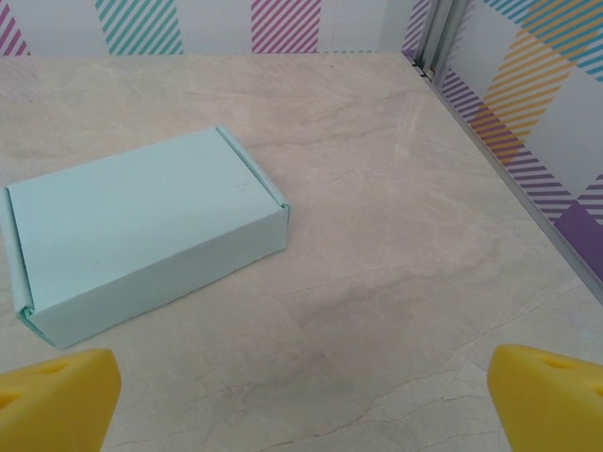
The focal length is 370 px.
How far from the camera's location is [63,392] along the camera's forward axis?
0.07 metres

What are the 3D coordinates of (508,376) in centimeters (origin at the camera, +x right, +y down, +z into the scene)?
(4.9, 3.5, 8.5)

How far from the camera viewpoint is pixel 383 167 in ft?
1.10

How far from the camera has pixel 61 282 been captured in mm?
187

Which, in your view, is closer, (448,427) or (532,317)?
(448,427)

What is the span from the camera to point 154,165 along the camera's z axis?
0.820 feet

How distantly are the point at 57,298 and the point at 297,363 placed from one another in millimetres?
130

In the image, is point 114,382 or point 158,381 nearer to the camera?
point 114,382

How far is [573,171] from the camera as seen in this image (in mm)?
349

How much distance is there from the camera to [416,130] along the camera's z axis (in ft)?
1.24

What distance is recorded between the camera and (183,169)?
0.817ft

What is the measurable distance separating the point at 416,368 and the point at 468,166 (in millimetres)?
211

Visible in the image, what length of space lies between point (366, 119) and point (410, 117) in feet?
0.17

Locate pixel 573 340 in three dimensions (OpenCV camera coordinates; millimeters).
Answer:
(177, 72, 235)

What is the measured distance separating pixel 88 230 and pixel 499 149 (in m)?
0.44

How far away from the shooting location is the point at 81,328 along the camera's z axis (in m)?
0.20

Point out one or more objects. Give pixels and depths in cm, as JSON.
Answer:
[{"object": "mint-green paper box", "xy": [142, 231], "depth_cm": 21.2}, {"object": "pale marble-patterned table", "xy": [396, 283], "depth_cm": 25.3}]

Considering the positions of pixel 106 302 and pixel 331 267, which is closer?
pixel 106 302
